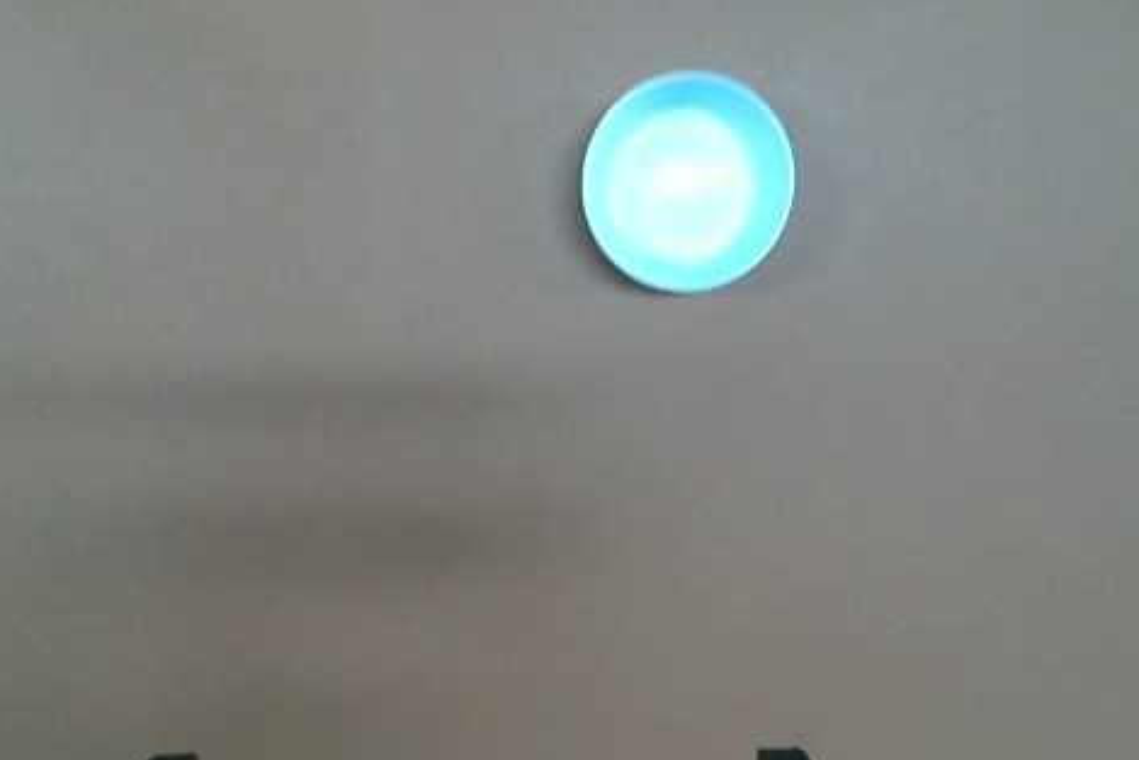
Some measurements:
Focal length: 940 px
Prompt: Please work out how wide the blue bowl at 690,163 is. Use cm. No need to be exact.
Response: 12 centimeters

